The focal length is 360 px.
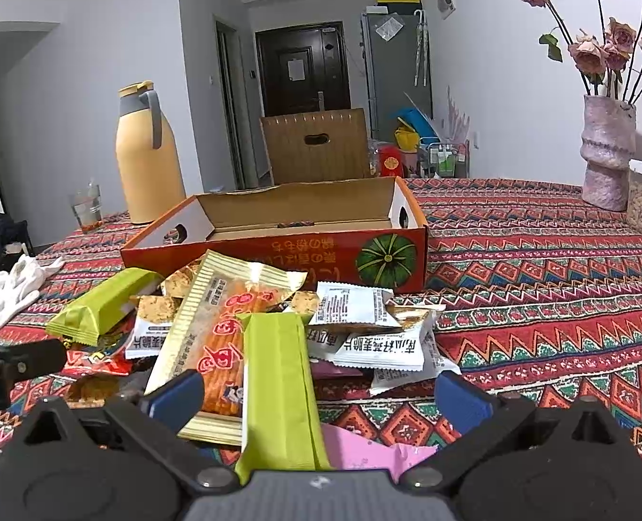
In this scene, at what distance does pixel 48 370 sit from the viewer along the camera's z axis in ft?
0.468

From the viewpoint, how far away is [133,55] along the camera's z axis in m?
2.402

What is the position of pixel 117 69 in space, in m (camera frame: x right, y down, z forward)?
(-1.789, -1.743, 2.449)

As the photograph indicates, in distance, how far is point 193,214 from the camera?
53.4cm

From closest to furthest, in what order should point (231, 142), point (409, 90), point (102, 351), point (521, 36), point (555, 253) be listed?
1. point (102, 351)
2. point (555, 253)
3. point (521, 36)
4. point (409, 90)
5. point (231, 142)

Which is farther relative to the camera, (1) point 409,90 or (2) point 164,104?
(1) point 409,90

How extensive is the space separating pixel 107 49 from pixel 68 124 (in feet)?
2.765

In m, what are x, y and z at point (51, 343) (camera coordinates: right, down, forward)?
(-0.148, 0.042, 0.150)

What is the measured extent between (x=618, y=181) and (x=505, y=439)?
30.71 inches

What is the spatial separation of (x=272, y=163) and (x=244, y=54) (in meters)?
3.589

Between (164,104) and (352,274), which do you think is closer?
(352,274)

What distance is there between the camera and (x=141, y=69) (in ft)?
8.083

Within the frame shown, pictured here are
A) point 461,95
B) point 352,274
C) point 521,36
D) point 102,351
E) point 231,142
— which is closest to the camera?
point 102,351

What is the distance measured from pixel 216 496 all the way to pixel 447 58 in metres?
2.746

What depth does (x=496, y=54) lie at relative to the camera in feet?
4.338

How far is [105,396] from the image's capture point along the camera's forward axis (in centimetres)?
21.4

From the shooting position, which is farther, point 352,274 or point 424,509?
point 352,274

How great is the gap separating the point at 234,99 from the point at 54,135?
2.070m

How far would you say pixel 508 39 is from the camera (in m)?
1.167

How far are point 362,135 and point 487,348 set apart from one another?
1.186m

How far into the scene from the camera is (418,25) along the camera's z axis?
2.565m

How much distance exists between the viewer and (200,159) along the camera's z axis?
2864mm

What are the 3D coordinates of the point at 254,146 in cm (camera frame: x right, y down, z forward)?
(-85.3, -148.1, 441.0)
